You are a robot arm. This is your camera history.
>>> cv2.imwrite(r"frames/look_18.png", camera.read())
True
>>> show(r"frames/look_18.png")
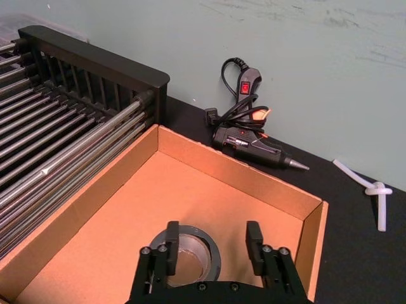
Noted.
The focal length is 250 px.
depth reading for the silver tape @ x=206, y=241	0.21m
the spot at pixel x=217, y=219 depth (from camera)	0.26m
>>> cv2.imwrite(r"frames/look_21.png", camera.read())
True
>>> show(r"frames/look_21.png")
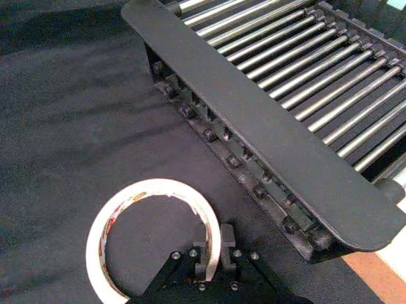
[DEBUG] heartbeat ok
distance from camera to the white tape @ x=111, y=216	0.18m
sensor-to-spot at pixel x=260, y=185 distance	0.19m
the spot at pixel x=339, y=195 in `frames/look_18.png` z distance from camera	0.30m
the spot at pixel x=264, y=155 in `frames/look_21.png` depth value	0.12m
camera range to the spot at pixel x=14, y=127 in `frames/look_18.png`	0.29m
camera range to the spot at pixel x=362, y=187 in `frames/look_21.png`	0.11m
